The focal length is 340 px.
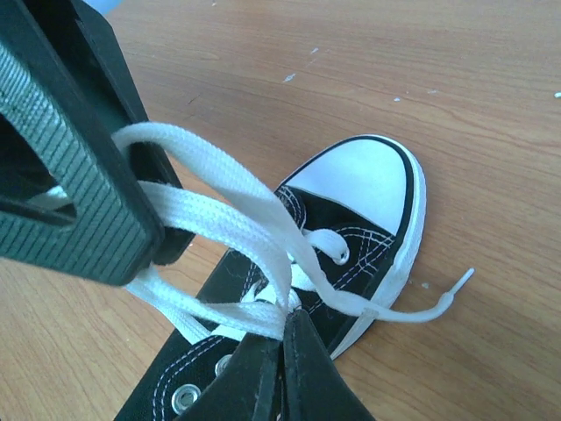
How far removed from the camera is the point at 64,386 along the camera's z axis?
0.683ft

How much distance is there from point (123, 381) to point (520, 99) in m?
0.299

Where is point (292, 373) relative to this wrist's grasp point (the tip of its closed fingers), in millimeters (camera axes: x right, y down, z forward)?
(1, -3, -32)

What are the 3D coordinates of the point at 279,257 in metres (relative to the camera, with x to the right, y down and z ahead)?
(0.000, 0.011, 0.082)

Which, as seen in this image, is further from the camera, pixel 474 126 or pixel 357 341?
pixel 474 126

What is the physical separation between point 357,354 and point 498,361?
6.1cm

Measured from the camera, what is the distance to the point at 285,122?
0.275m

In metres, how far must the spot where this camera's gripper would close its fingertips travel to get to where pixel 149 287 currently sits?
0.039

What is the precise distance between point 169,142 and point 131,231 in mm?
24

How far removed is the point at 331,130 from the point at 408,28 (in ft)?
0.408

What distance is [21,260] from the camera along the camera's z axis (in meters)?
0.070

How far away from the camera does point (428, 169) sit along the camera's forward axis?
0.211 meters

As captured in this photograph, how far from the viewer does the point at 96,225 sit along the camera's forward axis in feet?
0.221

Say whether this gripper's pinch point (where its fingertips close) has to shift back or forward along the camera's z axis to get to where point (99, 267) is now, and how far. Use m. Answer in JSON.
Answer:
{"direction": "back", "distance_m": 0.026}

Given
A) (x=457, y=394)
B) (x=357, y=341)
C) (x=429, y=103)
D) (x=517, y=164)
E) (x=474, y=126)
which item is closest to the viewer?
(x=457, y=394)

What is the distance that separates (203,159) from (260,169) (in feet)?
0.580

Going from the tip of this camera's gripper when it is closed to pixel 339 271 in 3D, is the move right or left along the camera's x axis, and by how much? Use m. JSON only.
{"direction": "right", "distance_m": 0.025}

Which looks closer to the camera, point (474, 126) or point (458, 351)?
point (458, 351)

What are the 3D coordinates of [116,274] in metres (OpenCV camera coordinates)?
(-0.034, 0.013, 0.069)

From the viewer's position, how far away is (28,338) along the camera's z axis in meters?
0.236

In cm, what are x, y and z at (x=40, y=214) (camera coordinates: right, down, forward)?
(-5.1, 0.1, 7.2)

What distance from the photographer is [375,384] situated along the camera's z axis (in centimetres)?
15.9

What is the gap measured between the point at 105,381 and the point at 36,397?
49mm

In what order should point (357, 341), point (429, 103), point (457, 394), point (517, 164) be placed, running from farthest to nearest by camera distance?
point (429, 103)
point (517, 164)
point (357, 341)
point (457, 394)

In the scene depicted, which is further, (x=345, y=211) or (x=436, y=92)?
(x=436, y=92)

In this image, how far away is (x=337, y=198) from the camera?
16.7cm

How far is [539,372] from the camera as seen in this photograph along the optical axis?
14.3cm
